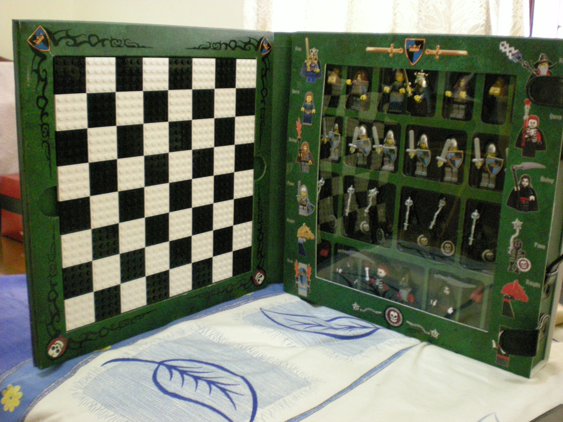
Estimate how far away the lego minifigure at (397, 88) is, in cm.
64.0
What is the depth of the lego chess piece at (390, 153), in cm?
66.0
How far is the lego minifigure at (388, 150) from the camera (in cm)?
66.0
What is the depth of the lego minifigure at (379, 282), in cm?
69.3
